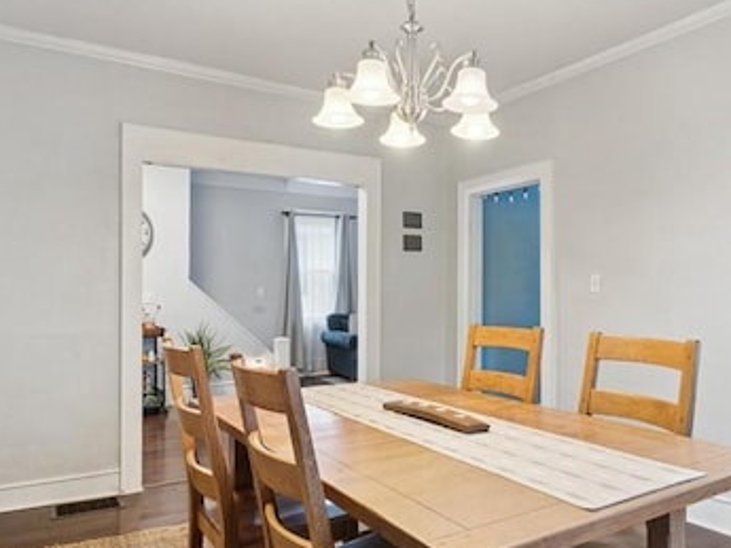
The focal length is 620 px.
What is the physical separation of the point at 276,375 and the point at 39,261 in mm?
2607

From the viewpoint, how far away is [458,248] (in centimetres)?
446

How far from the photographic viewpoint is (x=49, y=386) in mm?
3372

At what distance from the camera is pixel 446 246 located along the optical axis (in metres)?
4.50

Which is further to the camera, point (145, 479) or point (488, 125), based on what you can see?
point (145, 479)

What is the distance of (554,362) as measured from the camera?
3.62 m

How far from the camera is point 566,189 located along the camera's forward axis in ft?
11.6

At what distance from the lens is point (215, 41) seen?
3.32 metres

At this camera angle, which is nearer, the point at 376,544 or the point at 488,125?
the point at 376,544

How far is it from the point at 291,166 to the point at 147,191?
3.30 meters

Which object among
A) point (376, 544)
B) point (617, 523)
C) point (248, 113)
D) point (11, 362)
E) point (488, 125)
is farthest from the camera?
point (248, 113)

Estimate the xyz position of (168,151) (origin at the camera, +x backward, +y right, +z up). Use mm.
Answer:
(-3640, -1086, 690)

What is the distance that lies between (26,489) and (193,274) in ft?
13.3

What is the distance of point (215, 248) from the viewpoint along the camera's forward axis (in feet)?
24.1

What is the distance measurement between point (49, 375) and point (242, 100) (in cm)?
188

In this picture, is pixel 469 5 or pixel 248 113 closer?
pixel 469 5

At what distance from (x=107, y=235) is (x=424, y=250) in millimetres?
2042

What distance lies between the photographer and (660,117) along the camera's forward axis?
2.98 metres

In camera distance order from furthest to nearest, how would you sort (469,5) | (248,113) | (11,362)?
1. (248,113)
2. (11,362)
3. (469,5)

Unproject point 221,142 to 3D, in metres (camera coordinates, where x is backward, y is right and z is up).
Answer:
(-3.80, -0.83, 0.78)

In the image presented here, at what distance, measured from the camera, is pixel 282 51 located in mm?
3405

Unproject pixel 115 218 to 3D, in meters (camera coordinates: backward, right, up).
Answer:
(-3.54, -1.33, 0.30)

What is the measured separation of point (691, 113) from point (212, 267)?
5623 mm
